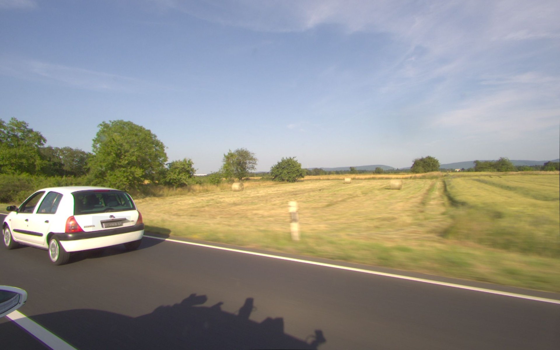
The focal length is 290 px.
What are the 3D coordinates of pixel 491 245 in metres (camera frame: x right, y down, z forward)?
(5.64, 1.67, 7.65)

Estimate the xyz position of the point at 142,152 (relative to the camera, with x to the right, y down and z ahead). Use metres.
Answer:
(-16.35, -3.18, 34.00)

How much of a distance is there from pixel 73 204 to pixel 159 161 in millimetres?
32962

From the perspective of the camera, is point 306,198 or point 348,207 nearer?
point 348,207

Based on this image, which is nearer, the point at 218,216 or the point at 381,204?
the point at 218,216

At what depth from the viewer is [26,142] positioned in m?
33.1

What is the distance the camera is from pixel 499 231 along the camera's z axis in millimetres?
7991

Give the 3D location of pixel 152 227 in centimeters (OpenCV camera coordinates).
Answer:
(-253, 90, 565)

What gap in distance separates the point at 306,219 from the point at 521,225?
8.29 m

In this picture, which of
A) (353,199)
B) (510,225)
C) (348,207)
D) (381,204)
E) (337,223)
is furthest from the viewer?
(353,199)

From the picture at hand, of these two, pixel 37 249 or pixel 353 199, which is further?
pixel 353 199

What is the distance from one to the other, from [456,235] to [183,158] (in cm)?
4535

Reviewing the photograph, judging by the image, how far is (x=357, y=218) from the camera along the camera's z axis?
14441 millimetres

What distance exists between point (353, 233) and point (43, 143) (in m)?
41.2

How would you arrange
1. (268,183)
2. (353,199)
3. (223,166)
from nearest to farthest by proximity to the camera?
(353,199) → (223,166) → (268,183)

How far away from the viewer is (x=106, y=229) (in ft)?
16.0

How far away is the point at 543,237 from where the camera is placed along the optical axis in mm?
7178

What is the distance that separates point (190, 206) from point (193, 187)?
2030cm

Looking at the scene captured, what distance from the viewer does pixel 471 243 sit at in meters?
7.80

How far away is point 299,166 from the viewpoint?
255 feet

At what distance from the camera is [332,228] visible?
38.1 feet

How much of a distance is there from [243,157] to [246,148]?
3.78m

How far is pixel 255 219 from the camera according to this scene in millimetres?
14546
